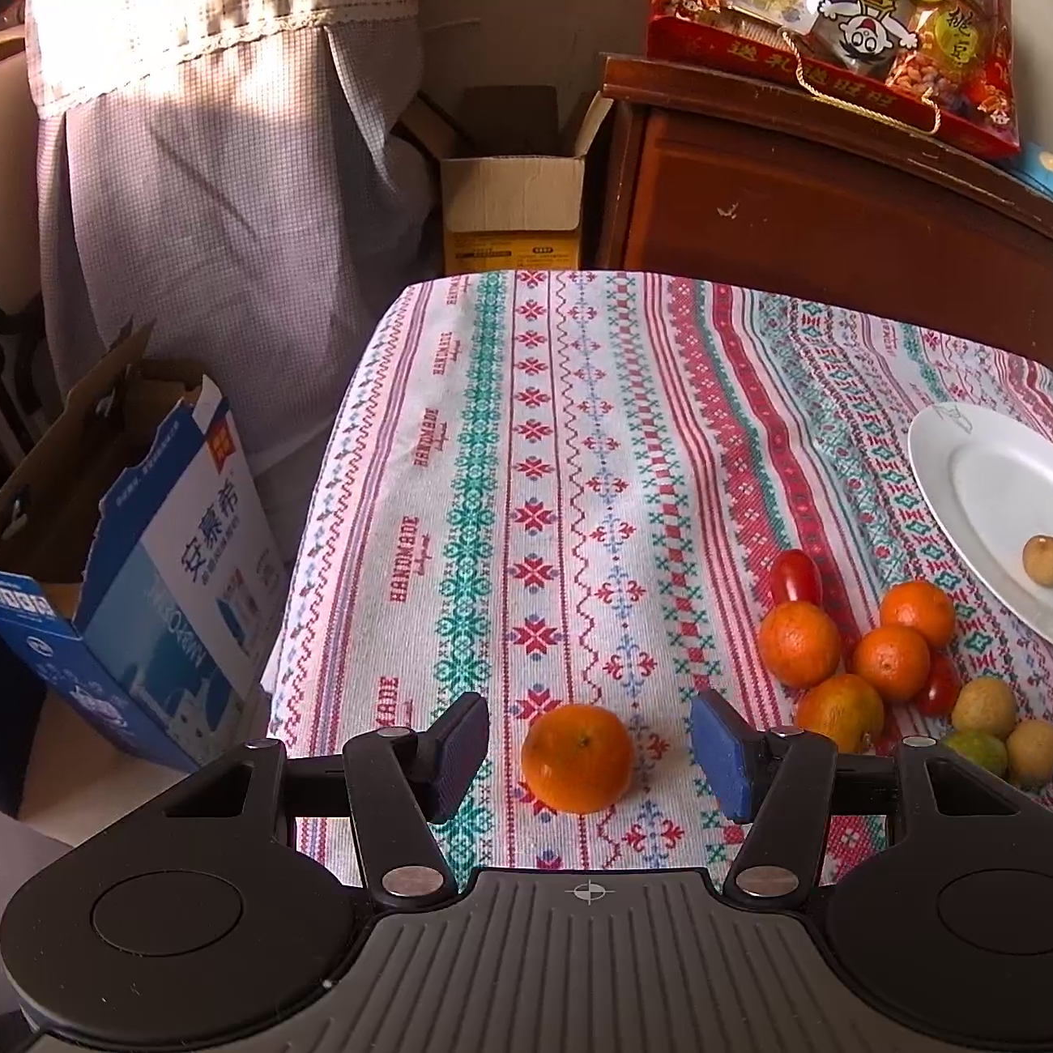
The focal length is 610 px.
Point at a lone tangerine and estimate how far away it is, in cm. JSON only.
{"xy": [579, 757], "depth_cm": 15.9}
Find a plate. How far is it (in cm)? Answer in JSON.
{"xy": [995, 479], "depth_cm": 31.1}
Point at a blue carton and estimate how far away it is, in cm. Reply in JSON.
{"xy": [130, 567], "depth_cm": 31.2}
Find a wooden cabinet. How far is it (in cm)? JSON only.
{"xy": [833, 211], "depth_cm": 35.1}
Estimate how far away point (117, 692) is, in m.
0.32
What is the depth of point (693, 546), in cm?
24.8
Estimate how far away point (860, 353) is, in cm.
37.6
